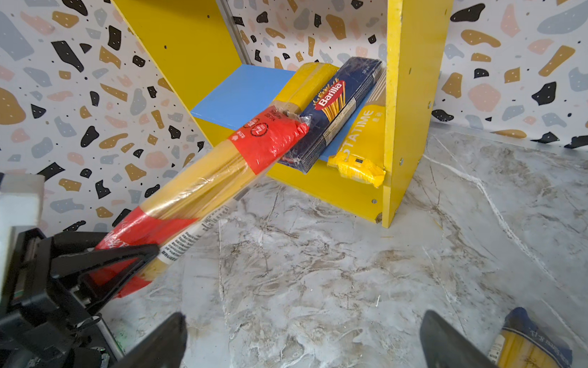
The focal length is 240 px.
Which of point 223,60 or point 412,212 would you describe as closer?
point 412,212

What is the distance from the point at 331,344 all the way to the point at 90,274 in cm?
31.5

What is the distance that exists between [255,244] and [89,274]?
288mm

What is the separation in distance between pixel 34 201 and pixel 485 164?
63.6 centimetres

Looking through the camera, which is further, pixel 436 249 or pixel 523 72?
pixel 523 72

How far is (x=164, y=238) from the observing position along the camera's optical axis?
264 mm

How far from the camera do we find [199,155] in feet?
2.394

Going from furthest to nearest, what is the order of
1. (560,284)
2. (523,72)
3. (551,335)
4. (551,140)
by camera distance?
(551,140) > (523,72) > (560,284) > (551,335)

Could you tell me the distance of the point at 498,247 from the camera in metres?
0.368

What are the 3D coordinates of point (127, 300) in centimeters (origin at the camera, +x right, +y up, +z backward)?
(-34.2, -22.5, -50.8)

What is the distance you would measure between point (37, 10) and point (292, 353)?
0.749 m

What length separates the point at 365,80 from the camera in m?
0.426

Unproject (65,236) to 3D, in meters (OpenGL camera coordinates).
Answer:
(-0.216, -0.047, -0.237)

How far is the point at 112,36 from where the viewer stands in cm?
57.6

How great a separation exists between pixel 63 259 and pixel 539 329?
546 millimetres

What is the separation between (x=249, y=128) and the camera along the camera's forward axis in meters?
0.271

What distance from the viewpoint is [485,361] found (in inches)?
2.54

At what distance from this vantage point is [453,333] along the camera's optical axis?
0.075m

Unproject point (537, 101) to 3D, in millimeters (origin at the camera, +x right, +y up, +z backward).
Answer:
(460, 145, -432)

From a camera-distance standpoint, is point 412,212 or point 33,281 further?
point 412,212

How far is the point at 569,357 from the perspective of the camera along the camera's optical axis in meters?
0.265

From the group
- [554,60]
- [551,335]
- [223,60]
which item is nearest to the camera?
[551,335]

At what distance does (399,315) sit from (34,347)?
0.404 metres
